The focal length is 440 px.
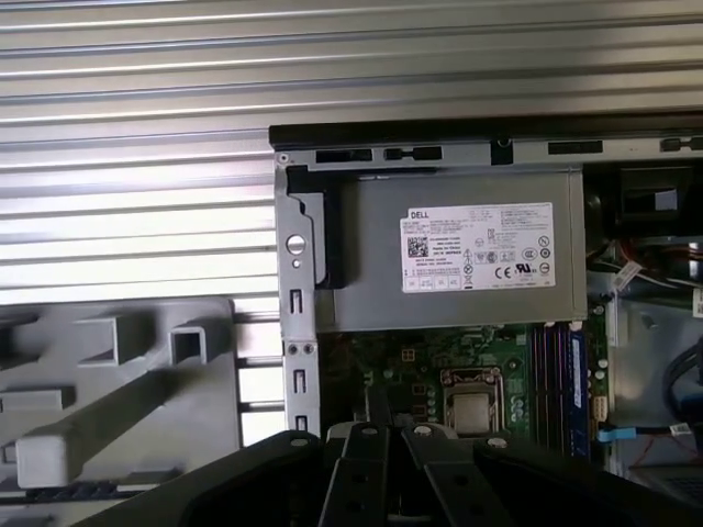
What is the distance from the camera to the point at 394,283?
0.220m

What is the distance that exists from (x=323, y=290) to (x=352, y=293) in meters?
0.015

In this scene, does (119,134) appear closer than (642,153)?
No

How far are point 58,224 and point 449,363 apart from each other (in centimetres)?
35.9

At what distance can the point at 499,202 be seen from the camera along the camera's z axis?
0.219 m

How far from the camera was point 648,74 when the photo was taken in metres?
0.367

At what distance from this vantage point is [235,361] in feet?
1.235

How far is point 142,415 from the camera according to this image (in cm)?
34.0

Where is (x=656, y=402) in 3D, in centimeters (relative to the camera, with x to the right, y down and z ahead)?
(26.9, 11.9, 38.0)

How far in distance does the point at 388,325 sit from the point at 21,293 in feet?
1.140

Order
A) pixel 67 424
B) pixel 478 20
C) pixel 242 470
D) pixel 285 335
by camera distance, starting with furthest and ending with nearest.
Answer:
pixel 478 20
pixel 67 424
pixel 285 335
pixel 242 470

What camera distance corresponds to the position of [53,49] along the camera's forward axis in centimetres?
37.1

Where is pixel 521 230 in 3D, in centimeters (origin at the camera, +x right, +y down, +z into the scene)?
(8.6, -1.9, 22.0)

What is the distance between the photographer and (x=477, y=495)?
0.265 ft

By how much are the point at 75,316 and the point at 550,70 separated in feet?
1.508

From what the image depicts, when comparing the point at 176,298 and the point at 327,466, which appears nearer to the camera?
the point at 327,466

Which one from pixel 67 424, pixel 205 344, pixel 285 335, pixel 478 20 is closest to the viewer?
pixel 285 335

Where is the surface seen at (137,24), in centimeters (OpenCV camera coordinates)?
(-18.4, -21.0, 36.9)

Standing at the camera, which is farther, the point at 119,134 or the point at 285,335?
the point at 119,134

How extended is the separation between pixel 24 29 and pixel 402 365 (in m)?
0.434

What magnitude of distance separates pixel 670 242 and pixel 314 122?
11.11 inches

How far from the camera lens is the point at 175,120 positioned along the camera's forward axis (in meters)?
0.372

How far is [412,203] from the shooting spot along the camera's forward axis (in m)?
0.219
